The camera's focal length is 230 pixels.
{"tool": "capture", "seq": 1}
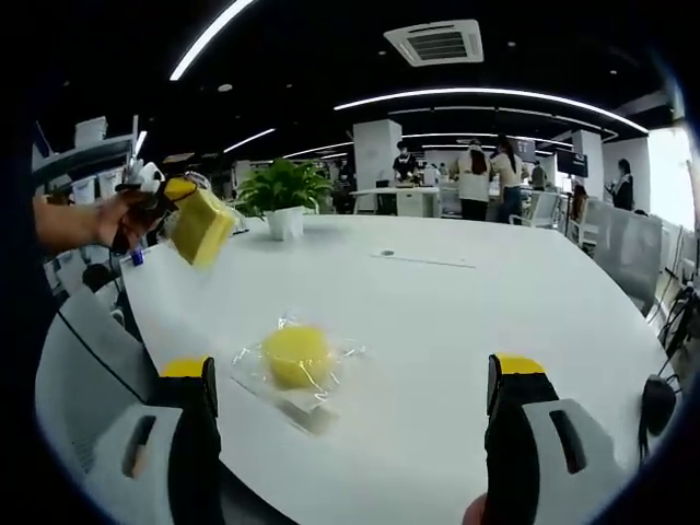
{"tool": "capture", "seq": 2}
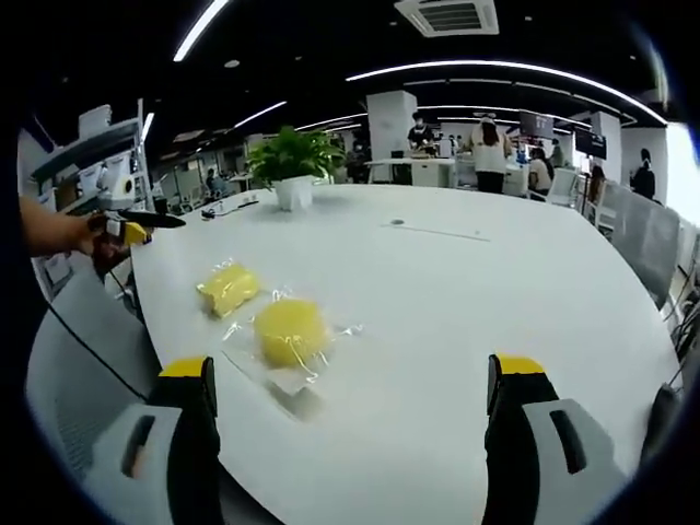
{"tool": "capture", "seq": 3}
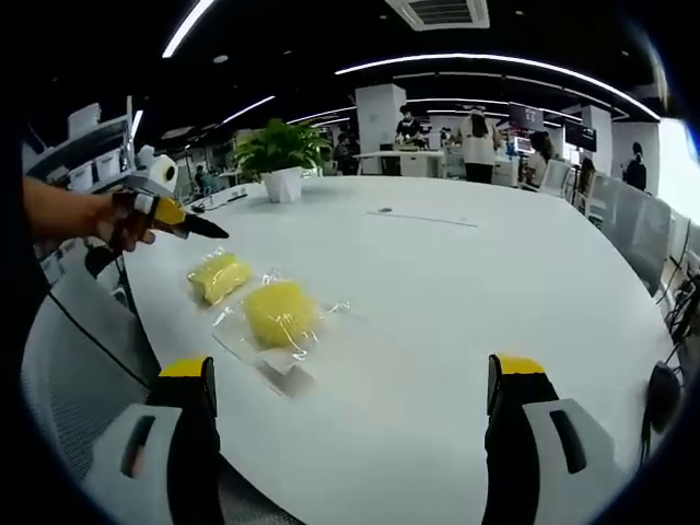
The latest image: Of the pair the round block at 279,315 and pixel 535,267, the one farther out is pixel 535,267.
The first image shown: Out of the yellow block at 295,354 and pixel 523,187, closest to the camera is the yellow block at 295,354.
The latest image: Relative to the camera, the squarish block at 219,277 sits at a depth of 31.8 centimetres.
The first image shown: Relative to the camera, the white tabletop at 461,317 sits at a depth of 33.1 centimetres.
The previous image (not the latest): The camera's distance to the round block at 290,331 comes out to 22.0 centimetres.
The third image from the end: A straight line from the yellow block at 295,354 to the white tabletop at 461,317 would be 25.6 centimetres long.
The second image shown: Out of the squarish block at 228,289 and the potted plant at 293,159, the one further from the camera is the potted plant.
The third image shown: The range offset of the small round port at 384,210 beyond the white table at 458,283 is 31.6 centimetres.
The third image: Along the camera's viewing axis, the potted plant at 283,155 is 74.2 centimetres out.
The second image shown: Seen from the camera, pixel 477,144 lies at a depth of 206.7 centimetres.
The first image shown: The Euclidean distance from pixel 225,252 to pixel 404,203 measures 279.5 centimetres.
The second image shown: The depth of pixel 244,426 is 15.6 centimetres.
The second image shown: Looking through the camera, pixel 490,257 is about 38.5 centimetres away.
